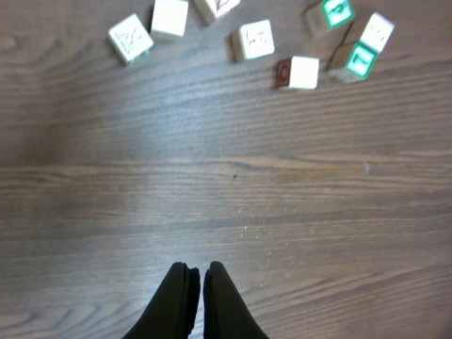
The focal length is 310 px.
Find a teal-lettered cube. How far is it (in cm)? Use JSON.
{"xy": [354, 59], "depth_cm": 32.1}
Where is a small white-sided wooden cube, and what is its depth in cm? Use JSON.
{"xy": [128, 34], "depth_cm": 27.4}
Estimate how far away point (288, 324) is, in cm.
40.1
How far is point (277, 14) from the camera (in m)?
0.327
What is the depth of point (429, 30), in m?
0.366
